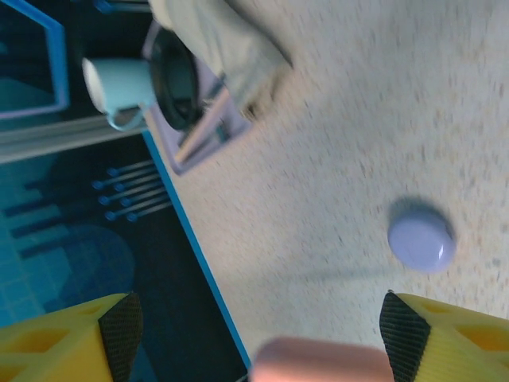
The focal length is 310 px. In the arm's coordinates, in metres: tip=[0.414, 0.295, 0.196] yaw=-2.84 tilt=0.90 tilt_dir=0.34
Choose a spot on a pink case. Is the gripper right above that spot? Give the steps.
Pink case: pixel (318, 363)
Going straight down, the gripper lands at: (491, 158)
Gap right in the image ~ 0.009 m (as if seen from straight overhead; perspective puts the point's pixel left of the landing spot)
Gap up in the image ~ -0.034 m
Image right, in the arm's axes = (cos(yaw), sin(yaw)) = (cos(-2.84), sin(-2.84)) = (-0.955, -0.297)
Image up, in the arm's axes = (-sin(yaw), cos(yaw)) = (0.297, -0.955)
Move = gap right * image right + gap up * image up = 0.009 * (-0.955, -0.297) + (-0.034) * (0.297, -0.955) = (-0.019, 0.030) m
New position = tip + move = (0.414, 0.295) + (-0.019, 0.030) = (0.395, 0.325) m
Distance to move = sqrt((-0.019)**2 + 0.030**2) = 0.036 m
Lined up (within 0.02 m)? 0.036 >= 0.02, so no
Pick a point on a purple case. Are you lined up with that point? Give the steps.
Purple case: pixel (421, 236)
Going straight down, the gripper lands at: (491, 158)
Gap right in the image ~ -0.021 m
Gap up in the image ~ -0.063 m
Image right, in the arm's axes = (cos(yaw), sin(yaw)) = (cos(-2.84), sin(-2.84)) = (-0.955, -0.297)
Image up, in the arm's axes = (-sin(yaw), cos(yaw)) = (0.297, -0.955)
Move = gap right * image right + gap up * image up = -0.021 * (-0.955, -0.297) + (-0.063) * (0.297, -0.955) = (0.001, 0.066) m
New position = tip + move = (0.414, 0.295) + (0.001, 0.066) = (0.415, 0.361) m
Distance to move = sqrt(0.001**2 + 0.066**2) = 0.066 m
Lined up (within 0.02 m)? 0.066 >= 0.02, so no
